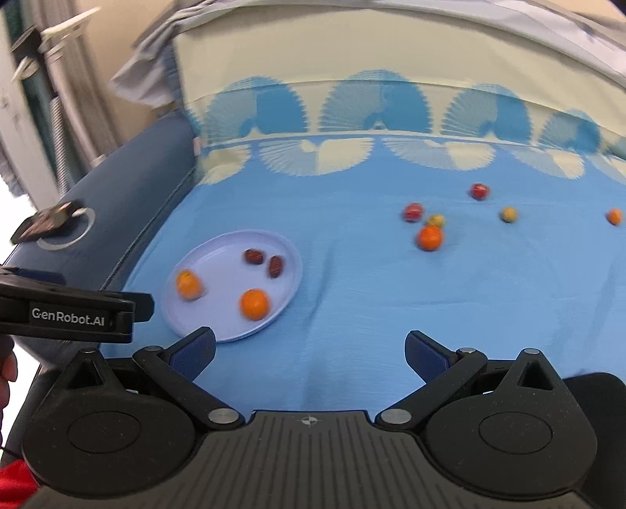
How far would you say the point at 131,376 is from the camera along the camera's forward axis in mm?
75

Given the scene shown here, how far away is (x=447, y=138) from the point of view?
63.3 cm

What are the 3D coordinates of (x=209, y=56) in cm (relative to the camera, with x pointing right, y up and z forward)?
(-26.3, 52.6, 58.1)

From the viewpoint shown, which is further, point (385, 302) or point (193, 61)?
point (193, 61)

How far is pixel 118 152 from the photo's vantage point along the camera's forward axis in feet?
1.730

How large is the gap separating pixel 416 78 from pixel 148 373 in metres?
0.745

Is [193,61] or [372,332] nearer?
[372,332]

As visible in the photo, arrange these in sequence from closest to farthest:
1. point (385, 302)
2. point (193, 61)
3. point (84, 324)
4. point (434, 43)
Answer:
point (84, 324)
point (385, 302)
point (434, 43)
point (193, 61)

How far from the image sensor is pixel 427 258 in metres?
0.390

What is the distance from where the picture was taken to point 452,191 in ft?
1.615

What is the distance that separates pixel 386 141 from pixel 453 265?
406 millimetres

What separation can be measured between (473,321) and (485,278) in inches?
3.02

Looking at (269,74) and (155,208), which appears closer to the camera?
(155,208)

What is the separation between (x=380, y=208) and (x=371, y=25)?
18.07 inches

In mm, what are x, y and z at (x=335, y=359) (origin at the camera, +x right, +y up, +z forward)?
(27, -106, 305)

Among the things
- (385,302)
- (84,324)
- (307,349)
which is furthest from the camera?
(385,302)

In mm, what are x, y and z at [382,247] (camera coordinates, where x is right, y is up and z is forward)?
(104, 22, 423)

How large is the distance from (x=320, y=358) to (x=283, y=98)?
1.988 feet

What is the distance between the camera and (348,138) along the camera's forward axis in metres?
0.670

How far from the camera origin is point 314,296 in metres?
0.371

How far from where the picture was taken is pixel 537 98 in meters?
0.506

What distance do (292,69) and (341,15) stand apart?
0.186 m

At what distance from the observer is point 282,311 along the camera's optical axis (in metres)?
0.362
